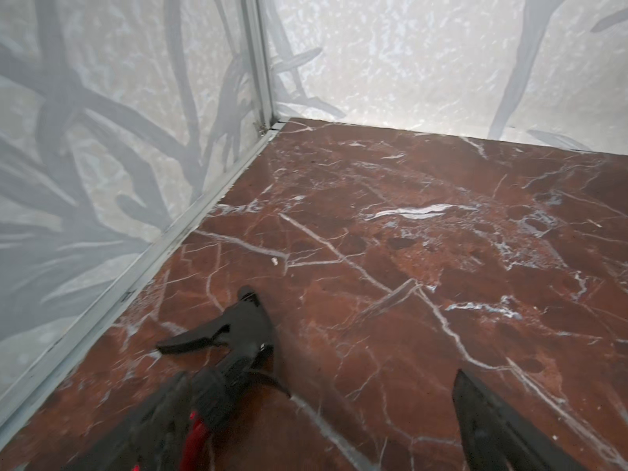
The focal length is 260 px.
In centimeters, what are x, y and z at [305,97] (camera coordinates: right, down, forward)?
(-1.5, -23.3, 47.7)

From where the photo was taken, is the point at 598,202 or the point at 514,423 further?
the point at 598,202

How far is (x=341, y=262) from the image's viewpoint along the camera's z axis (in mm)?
242

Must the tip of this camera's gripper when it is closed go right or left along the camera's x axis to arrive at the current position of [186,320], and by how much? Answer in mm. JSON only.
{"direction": "left", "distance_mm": 102}

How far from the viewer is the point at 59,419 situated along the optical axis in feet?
0.549

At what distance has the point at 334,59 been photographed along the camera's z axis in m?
0.423

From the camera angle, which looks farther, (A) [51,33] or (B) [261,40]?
(B) [261,40]

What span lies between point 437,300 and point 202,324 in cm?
18.6

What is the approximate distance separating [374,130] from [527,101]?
220 millimetres

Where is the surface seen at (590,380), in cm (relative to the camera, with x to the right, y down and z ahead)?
(18.0, 8.8, 16.6)

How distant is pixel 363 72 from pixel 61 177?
404 millimetres

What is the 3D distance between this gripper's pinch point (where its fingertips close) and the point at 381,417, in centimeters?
9.3

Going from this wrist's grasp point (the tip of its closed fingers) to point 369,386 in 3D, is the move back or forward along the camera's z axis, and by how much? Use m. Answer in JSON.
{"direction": "forward", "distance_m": 0.077}

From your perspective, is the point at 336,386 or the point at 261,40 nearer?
the point at 336,386

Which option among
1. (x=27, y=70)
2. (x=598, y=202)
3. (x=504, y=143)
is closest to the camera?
(x=27, y=70)

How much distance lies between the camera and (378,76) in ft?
1.367

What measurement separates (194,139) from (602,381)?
46.4 cm

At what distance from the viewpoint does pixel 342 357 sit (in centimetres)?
18.5

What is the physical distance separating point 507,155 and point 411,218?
19.8 cm

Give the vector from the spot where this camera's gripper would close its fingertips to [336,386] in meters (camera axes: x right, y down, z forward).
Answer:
(0.013, 0.042, 0.079)

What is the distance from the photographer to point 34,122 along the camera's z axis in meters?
0.217

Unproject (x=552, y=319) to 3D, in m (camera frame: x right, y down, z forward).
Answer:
(0.181, 0.060, 0.194)

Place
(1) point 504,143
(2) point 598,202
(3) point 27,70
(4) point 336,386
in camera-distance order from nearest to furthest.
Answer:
(4) point 336,386
(3) point 27,70
(2) point 598,202
(1) point 504,143

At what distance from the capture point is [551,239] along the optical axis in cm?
24.7

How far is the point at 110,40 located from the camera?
0.254 metres

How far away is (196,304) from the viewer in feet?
0.720

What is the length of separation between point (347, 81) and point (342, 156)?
152 millimetres
